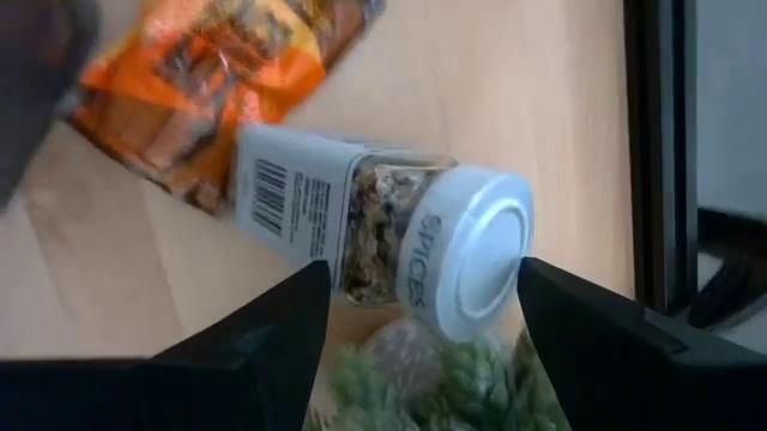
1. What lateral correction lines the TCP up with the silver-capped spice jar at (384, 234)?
0.010 m left.
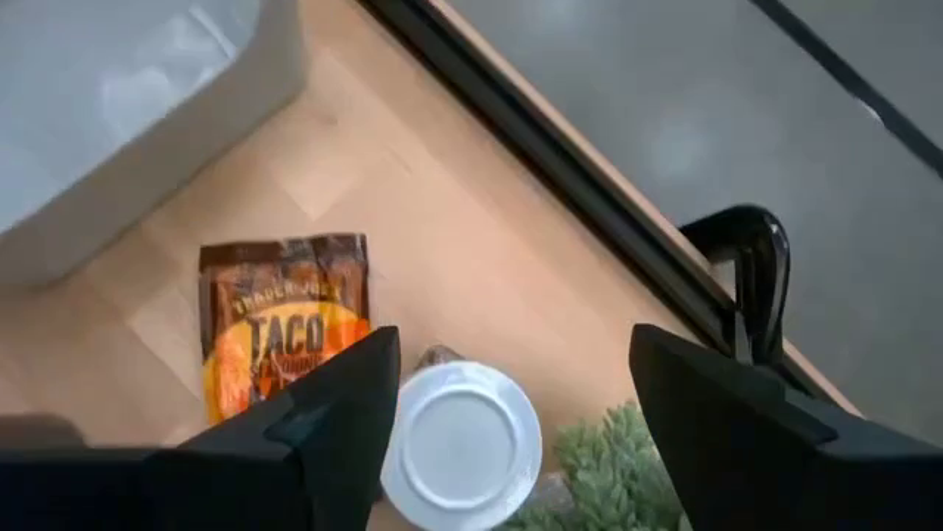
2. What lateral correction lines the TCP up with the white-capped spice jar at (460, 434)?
0.013 m left.
